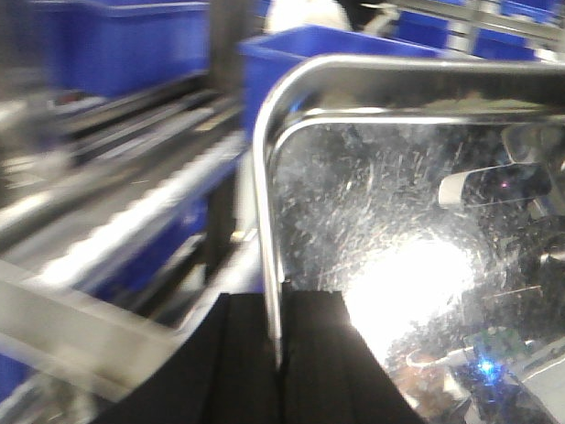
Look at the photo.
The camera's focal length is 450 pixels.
What's the z-distance of the surface at [456, 66] from the camera? Tell me briefly.
=> Looks like 170 millimeters.
Estimate the distance from the camera to the surface at [195, 350]. Tell me briefly.
=> Estimated at 87 millimeters.
camera to the surface at [147, 414] longer than camera to the surface at [449, 338]?
=> No
What distance is the surface at [341, 76] from the camera at? Tell me briefly.
=> I'd estimate 159 millimeters.
How much distance separates the camera from the surface at [314, 267]? Tell me briefly.
=> It's roughly 163 millimeters from the lens.
